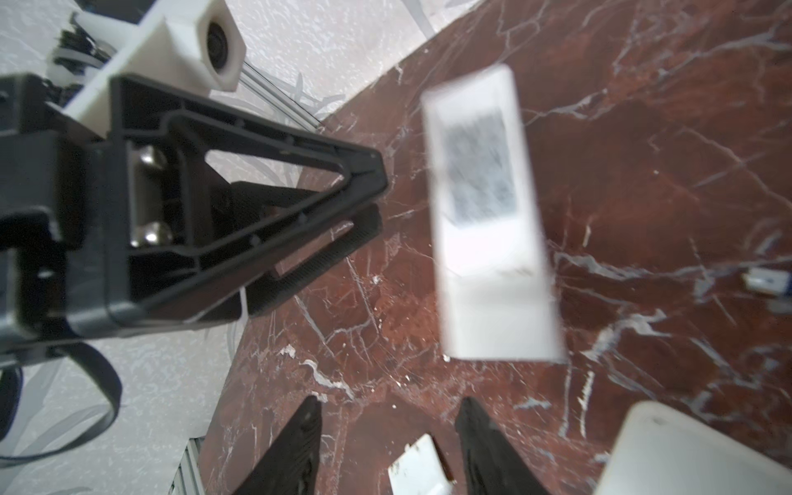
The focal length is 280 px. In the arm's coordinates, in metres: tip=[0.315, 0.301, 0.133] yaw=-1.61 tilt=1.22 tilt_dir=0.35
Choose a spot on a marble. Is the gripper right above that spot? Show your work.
Marble: at (656, 88)
Going straight down, the gripper lands at: (530, 423)
Error right in the image ≈ 0.132 m
Error up in the image ≈ 0.170 m
Image right, in the arm's axes = (cos(yaw), sin(yaw)) = (cos(-1.61), sin(-1.61)) = (-0.039, -0.999)
Image up, in the arm's axes = (-sin(yaw), cos(yaw)) = (0.999, -0.039)
Move = error right * image right + error up * image up = 0.132 * (-0.039, -0.999) + 0.170 * (0.999, -0.039) = (0.165, -0.138) m
Target = tip + move = (0.315, 0.301) + (0.165, -0.138) = (0.480, 0.163) m
Distance to move = sqrt(0.165^2 + (-0.138)^2) = 0.215 m
Lined up (within 0.02 m)? 0.215 >= 0.02, so no
